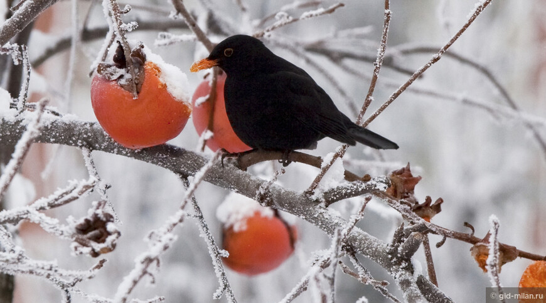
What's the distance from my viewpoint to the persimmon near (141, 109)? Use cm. 66.4 centimeters
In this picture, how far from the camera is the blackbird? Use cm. 76.2 centimeters
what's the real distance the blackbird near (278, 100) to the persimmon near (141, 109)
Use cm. 15.5 centimeters
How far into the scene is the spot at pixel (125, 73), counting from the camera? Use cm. 67.0 centimeters
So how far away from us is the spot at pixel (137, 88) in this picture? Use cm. 66.6 centimeters
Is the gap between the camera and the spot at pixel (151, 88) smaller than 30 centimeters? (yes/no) no
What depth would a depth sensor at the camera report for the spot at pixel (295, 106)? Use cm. 75.9 centimeters
